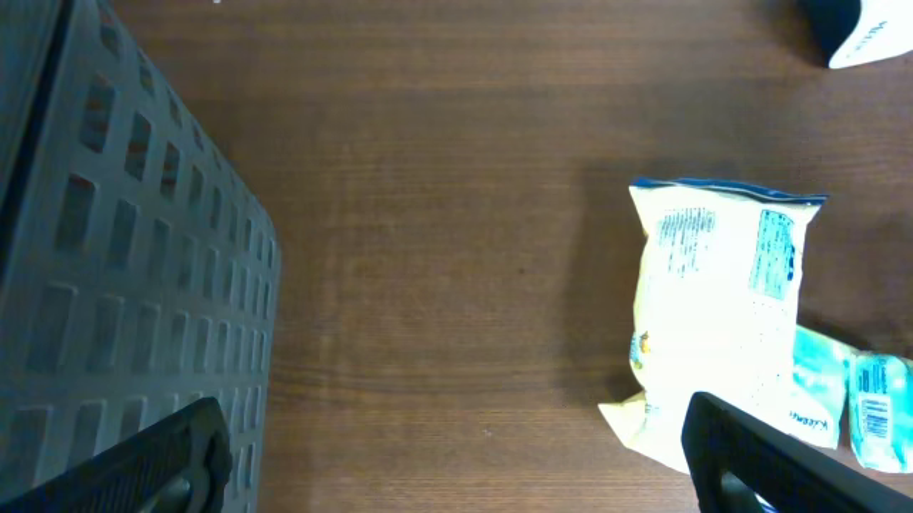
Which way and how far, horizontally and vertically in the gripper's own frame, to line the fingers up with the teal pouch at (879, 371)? right by 11.2 inches and down by 5.2 inches
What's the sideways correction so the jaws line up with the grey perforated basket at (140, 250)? left by 5.0 inches
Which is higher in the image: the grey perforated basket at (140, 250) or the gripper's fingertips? the grey perforated basket at (140, 250)
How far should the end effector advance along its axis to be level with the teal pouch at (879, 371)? 6.9 inches
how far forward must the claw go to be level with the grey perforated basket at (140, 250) 3.7 inches
